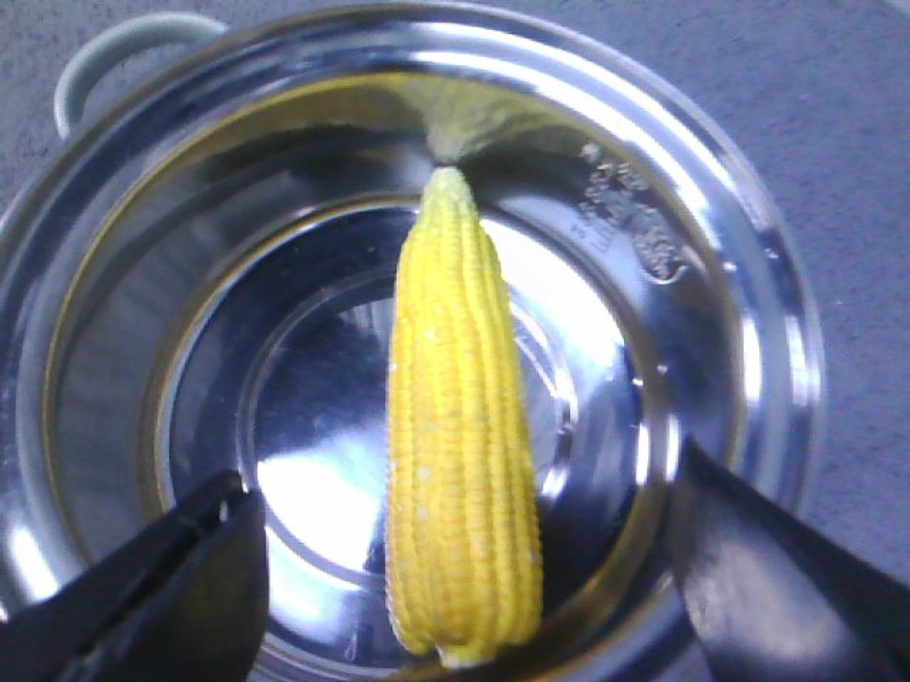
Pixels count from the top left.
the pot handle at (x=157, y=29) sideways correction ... 10.6cm left
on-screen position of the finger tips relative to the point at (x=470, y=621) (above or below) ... above
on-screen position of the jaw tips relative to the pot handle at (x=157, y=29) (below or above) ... below
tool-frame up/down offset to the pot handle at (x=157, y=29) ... 8.1cm up
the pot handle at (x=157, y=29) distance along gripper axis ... 16.7cm
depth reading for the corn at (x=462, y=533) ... 21.2cm
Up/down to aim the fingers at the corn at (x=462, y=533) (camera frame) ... down
